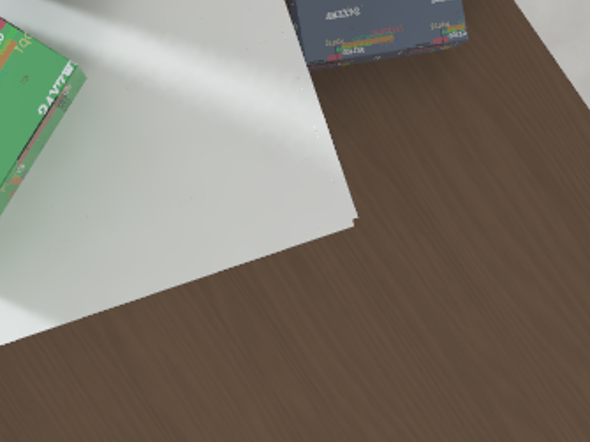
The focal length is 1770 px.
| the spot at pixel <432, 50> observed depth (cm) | 140 |
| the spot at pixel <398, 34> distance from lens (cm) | 134 |
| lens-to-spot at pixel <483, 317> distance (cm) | 141 |
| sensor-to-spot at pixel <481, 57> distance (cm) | 141 |
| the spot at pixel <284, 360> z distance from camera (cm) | 140 |
